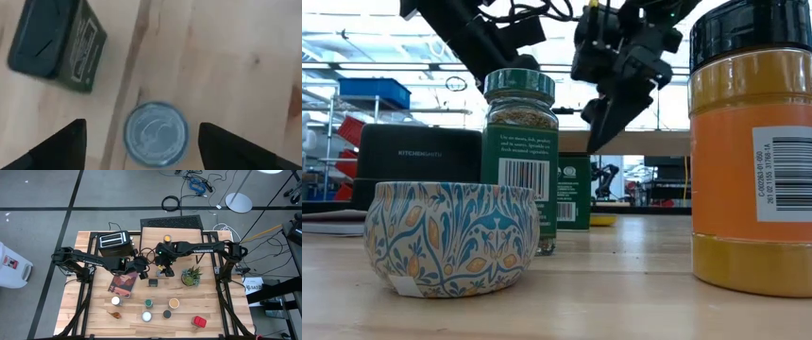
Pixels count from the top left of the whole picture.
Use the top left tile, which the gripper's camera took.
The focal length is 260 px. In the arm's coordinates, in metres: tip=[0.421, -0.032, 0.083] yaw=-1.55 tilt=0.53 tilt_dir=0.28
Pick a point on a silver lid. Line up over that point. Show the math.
Silver lid: pixel (155, 134)
Going straight down, the gripper lands at: (152, 129)
Error right in the image ~ 0.002 m
Error up in the image ~ -0.003 m
Image right, in the arm's axes = (cos(yaw), sin(yaw)) = (cos(-1.55), sin(-1.55)) = (0.021, -1.000)
Image up, in the arm's axes = (-sin(yaw), cos(yaw)) = (1.000, 0.021)
Move = error right * image right + error up * image up = 0.002 * (0.021, -1.000) + (-0.003) * (1.000, 0.021) = (-0.003, -0.002) m
Goal = tip + move = (0.421, -0.032) + (-0.003, -0.002) = (0.418, -0.034) m
Distance to move = sqrt((-0.003)**2 + (-0.002)**2) = 0.004 m
Lined up already (within 0.02 m)? 0.004 < 0.02, so yes
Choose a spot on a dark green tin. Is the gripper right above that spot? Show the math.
Dark green tin: pixel (58, 33)
Going straight down, the gripper lands at: (152, 129)
Error right in the image ~ -0.046 m
Error up in the image ~ 0.051 m
Image right, in the arm's axes = (cos(yaw), sin(yaw)) = (cos(-1.55), sin(-1.55)) = (0.021, -1.000)
Image up, in the arm's axes = (-sin(yaw), cos(yaw)) = (1.000, 0.021)
Move = error right * image right + error up * image up = -0.046 * (0.021, -1.000) + 0.051 * (1.000, 0.021) = (0.050, 0.047) m
Goal = tip + move = (0.421, -0.032) + (0.050, 0.047) = (0.471, 0.015) m
Distance to move = sqrt(0.050**2 + 0.047**2) = 0.069 m
Lined up (within 0.02 m)? 0.069 >= 0.02, so no
